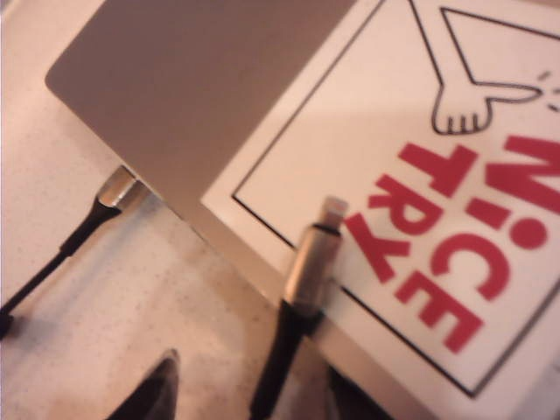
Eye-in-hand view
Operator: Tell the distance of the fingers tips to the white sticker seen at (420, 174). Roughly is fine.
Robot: The white sticker seen at (420, 174) lies roughly 6 centimetres from the fingertips.
